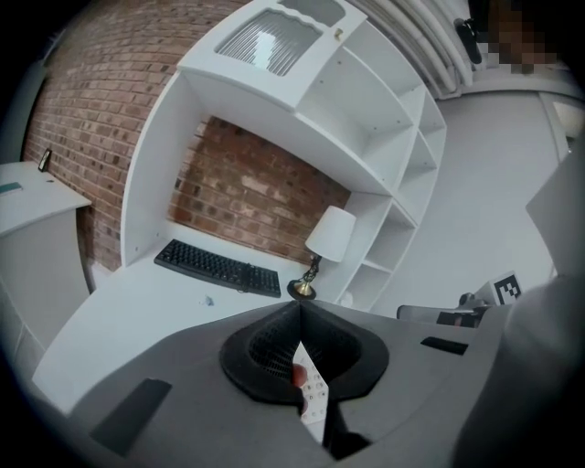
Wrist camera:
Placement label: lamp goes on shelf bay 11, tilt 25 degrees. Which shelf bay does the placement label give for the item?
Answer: The label gives shelf bay 11.
what depth is the spot at pixel <186, 234> at
Answer: That's 17.5 inches.
Depth check: is the spot at pixel <275, 248> in front of the keyboard at <218, 268> from the camera's point of view?
Answer: No
In this picture, how far from the camera is the spot at pixel <336, 143>?
Answer: About 11.6 inches from the camera.
Give me the direct distance from the spot at pixel <373, 118> to the keyboard at <218, 268>.
Answer: They're about 33.2 inches apart.
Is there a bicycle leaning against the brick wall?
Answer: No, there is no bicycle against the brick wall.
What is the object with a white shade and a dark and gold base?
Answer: A table lamp
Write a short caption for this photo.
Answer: Gripper facing a white desk with shelves
